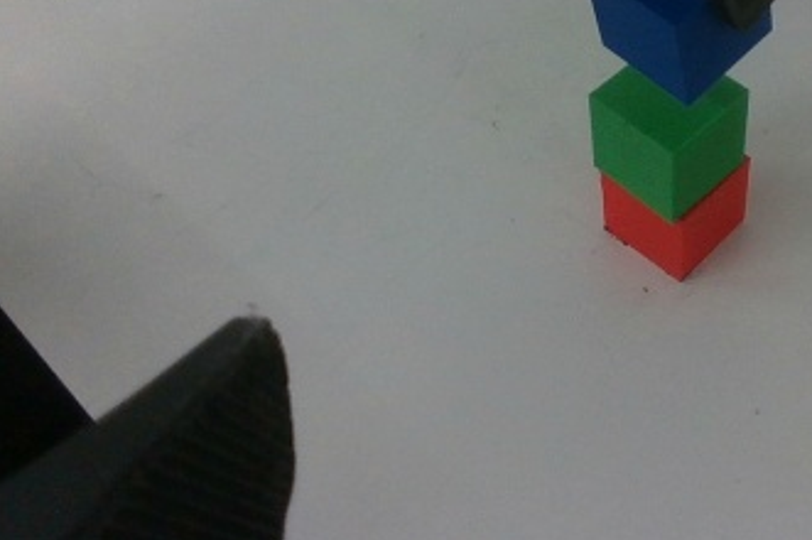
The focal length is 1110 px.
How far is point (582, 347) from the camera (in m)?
0.509
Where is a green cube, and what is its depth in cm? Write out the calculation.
Location: (666, 143)
Opposite edges: (593, 137), (744, 153)
Size in the image = √((744 − 593)² + (153 − 137)²) = 152 px
Physical size ≈ 6.8 cm
Depth = focal length × physical size ÷ size in the image = 1110 × 6.8 ÷ 152 = 49.7 cm
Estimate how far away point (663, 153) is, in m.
0.462
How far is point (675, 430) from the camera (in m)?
0.481
